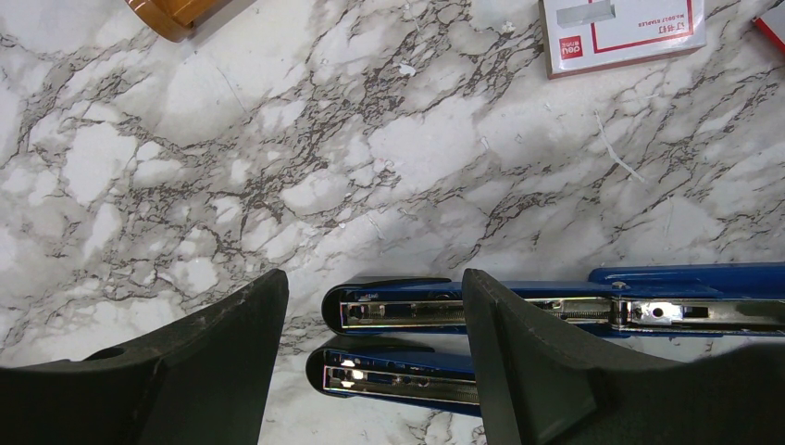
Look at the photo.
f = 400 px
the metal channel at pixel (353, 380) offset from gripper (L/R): left 1.5 cm
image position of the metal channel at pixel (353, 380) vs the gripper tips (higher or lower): lower
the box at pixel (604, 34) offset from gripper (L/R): right 10.6 cm
